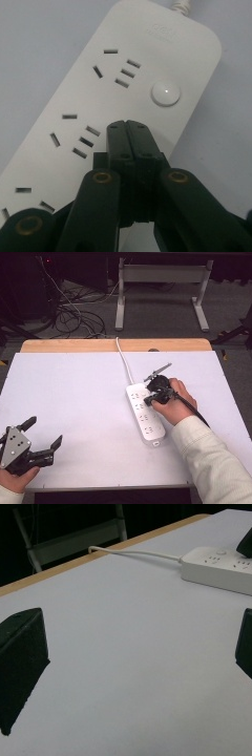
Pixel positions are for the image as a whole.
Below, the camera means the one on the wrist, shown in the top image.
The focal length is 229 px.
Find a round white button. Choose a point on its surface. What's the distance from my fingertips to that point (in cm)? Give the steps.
Where the fingertips would meet: at (118, 139), depth ≈ 11.2 cm
Round white button: at (165, 93), depth ≈ 11.4 cm
Ahead = object depth - fingertip depth = 11.4 - 11.2 = 0.2 cm
Right of the fingertips ≈ 2.4 cm
Down from the fingertips ≈ -2.3 cm
Straight-line distance = sqrt(ahead^2 + right^2 + down^2) = sqrt(0.2^2 + 2.4^2 + (-2.3)^2) = 3.3 cm
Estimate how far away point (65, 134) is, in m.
0.114
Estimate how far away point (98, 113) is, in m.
0.115
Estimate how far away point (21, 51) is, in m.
0.162
